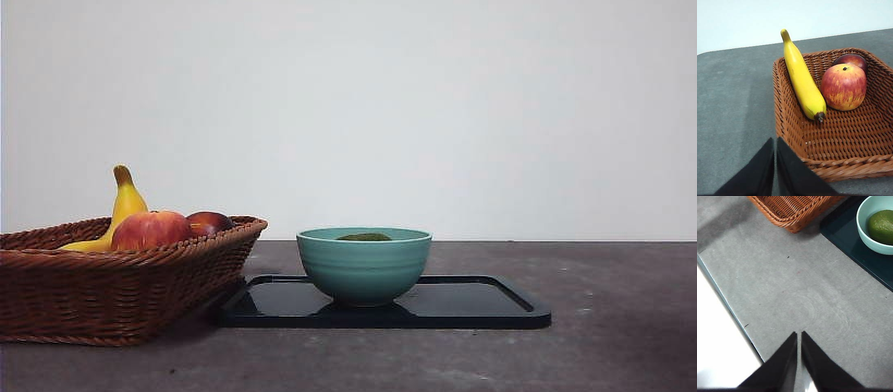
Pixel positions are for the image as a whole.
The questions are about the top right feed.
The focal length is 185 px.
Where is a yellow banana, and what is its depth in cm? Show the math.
Position in the image: (802, 80)
Endpoints: (791, 81), (809, 71)
Size in pixels = sqrt((809 - 791)^2 + (81 - 71)^2) = 21 px
Actual size ≈ 3.8 cm
Distance from the camera = focal length * actual size / size in pixels = 185 * 3.8 / 21 = 33.5 cm
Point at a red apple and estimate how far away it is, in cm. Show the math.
Position in the image: (843, 86)
Endpoints: (843, 63), (843, 110)
Size in pixels = 110 - 63 = 47 px
Actual size ≈ 7.5 cm
Distance from the camera = focal length * actual size / size in pixels = 185 * 7.5 / 47 = 29.5 cm
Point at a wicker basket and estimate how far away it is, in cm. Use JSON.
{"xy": [846, 143], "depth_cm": 25.6}
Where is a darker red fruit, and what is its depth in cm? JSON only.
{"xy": [851, 60], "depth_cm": 32.7}
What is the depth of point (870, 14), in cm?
67.1
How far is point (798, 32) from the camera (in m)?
0.691
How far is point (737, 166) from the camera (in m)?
0.253
